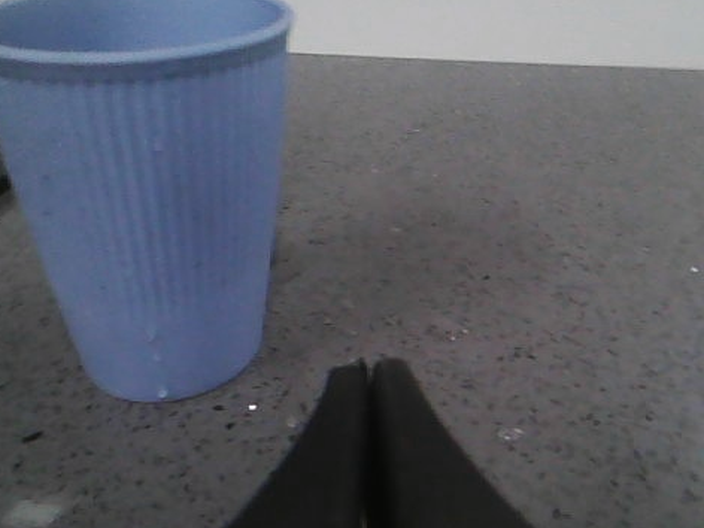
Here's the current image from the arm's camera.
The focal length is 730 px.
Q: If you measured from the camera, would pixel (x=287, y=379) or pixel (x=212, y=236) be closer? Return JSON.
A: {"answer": "pixel (x=212, y=236)"}
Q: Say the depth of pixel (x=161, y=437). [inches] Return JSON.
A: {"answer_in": 8.2}
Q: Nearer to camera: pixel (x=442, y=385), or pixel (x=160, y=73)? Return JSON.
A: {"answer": "pixel (x=160, y=73)"}
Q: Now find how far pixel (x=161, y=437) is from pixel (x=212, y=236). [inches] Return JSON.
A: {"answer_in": 2.4}
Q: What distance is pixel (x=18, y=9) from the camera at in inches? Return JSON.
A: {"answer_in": 7.9}
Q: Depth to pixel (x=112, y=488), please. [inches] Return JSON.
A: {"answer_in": 7.6}
